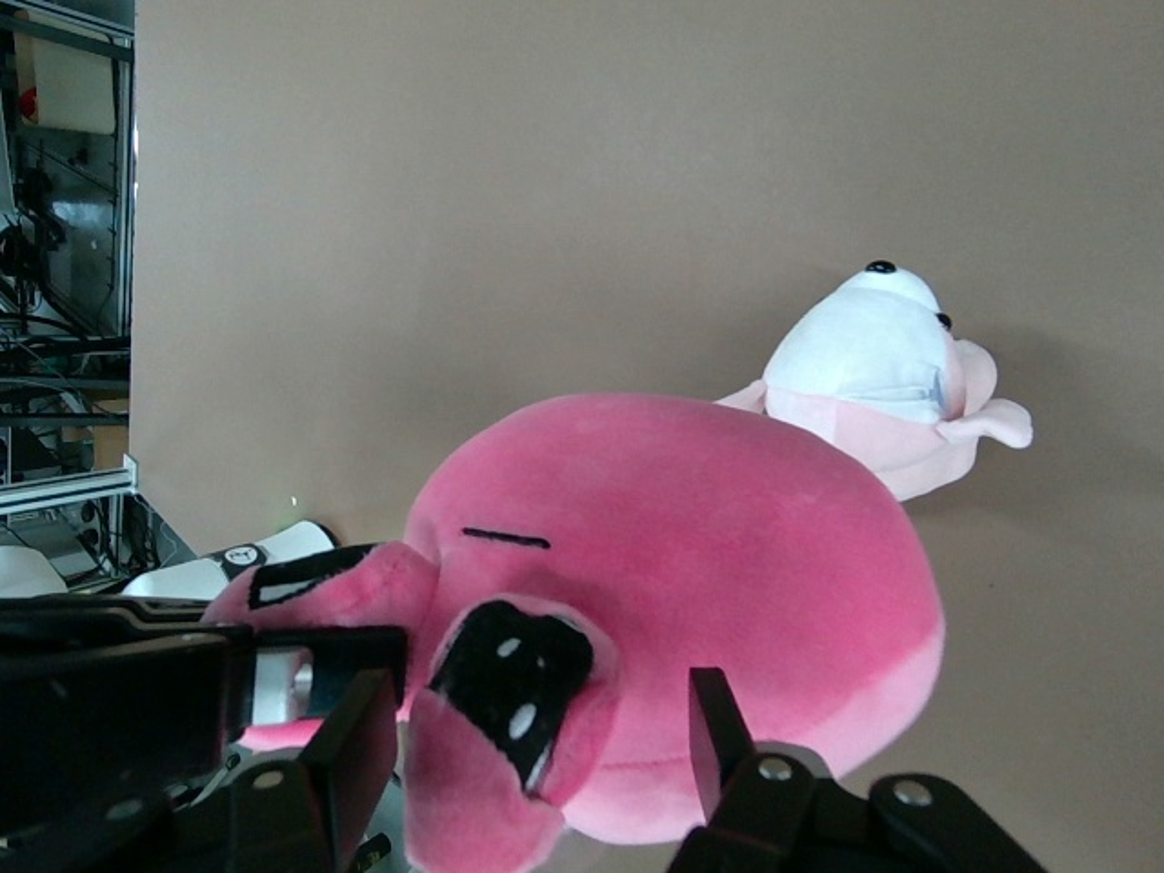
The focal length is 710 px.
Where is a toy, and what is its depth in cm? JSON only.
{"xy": [608, 544], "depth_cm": 19.9}
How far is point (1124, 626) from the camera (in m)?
0.438
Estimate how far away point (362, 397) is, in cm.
89.2
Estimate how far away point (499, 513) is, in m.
0.211
